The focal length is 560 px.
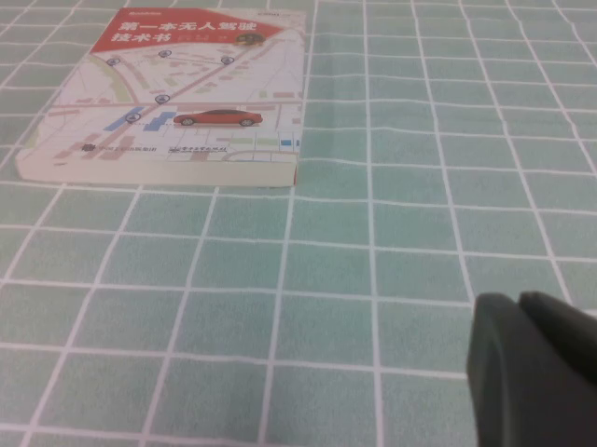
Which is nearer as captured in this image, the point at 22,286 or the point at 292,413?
the point at 292,413

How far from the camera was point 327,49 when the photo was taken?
1.543 feet

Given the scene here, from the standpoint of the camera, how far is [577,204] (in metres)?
0.330

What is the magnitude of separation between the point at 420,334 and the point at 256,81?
0.232m

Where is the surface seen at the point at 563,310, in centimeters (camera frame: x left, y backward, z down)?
(-4.9, -10.3, 1.5)

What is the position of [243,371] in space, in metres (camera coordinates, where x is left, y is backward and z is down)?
(0.021, -0.250, 0.063)

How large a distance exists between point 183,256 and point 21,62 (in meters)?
0.266

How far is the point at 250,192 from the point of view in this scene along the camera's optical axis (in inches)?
13.32

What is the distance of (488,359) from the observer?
107 mm

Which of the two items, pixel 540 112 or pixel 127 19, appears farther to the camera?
pixel 127 19

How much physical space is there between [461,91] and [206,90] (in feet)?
0.614

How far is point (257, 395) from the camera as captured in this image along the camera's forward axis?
0.791ft

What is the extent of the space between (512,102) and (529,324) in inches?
13.81

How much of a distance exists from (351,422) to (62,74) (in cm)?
35.5

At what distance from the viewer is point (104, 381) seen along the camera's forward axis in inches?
9.71

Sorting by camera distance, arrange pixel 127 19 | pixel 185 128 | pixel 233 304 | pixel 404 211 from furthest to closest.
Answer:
pixel 127 19
pixel 185 128
pixel 404 211
pixel 233 304

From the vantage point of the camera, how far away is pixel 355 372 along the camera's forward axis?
9.80 inches

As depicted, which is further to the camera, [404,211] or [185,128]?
[185,128]

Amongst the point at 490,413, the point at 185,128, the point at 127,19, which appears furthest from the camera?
the point at 127,19

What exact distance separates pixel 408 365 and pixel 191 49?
1.015 feet

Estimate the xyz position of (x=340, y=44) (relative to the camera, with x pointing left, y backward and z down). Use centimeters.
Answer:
(-4.1, -47.7, -15.7)

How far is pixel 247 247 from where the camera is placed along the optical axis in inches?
12.01

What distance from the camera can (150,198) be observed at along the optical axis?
1.096 ft
